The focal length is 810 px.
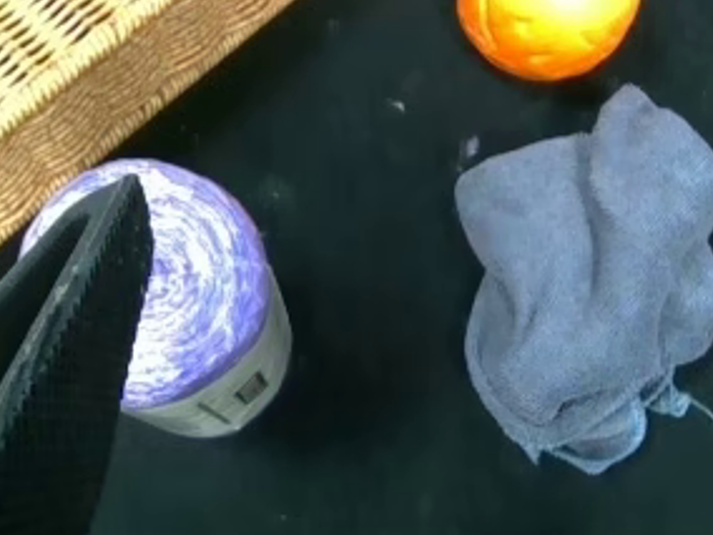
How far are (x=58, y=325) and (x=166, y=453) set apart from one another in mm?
218

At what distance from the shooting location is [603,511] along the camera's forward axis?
11.67 inches

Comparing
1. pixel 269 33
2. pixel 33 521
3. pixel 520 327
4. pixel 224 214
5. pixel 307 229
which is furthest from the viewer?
pixel 269 33

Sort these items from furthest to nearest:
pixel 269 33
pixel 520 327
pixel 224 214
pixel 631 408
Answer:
pixel 269 33
pixel 631 408
pixel 520 327
pixel 224 214

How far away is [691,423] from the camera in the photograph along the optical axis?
1.005 ft

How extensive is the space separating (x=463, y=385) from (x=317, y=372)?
55 mm

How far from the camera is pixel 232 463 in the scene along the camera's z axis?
0.296 metres

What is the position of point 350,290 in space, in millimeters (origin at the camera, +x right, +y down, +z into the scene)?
(-2, 8, 314)

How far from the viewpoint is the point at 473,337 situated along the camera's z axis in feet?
0.955

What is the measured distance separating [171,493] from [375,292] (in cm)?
10.3

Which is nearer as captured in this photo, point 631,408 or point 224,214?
point 224,214

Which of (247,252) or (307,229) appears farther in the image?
(307,229)

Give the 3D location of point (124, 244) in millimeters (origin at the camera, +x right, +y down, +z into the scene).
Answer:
(-31, -3, 110)

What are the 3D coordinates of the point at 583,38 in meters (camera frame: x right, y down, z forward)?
(0.085, -0.085, 0.293)

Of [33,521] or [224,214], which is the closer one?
[33,521]

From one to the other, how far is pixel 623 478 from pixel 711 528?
0.118 feet

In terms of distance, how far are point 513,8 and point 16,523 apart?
25.9cm

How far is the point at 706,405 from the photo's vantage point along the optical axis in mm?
308

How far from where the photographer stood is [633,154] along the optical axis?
10.77 inches

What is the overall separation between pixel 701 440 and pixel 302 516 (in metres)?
0.151

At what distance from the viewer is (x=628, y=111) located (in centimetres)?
28.5

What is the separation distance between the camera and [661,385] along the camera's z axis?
0.298 metres

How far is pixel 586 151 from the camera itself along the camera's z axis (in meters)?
0.291
